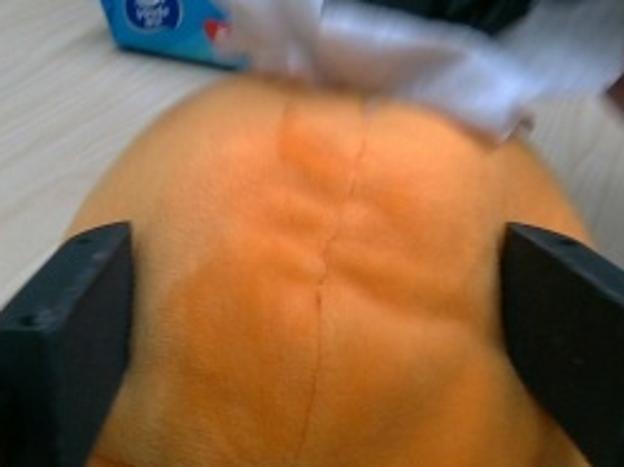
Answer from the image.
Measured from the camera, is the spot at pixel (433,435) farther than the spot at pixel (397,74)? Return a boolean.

false

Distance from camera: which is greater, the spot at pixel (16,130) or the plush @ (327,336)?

the spot at pixel (16,130)

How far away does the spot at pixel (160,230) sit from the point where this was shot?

3.4 inches

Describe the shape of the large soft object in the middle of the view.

It is rounded and dome-like, with a seam running down it.

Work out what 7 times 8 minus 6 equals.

It equals 50.

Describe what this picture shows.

A close-up from a gripper shows a soft orange plush item between two dark fingers, with a blurry white cloth or tissue and a blue package behind it on a light surface.

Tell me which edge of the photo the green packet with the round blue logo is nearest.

The top edge, but the packet is blue.

